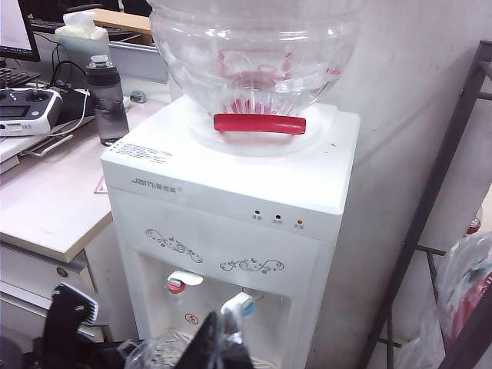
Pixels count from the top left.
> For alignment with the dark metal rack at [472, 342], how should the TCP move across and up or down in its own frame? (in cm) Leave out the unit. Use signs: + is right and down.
(22.0, 22.6)
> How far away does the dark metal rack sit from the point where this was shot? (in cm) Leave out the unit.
33.7
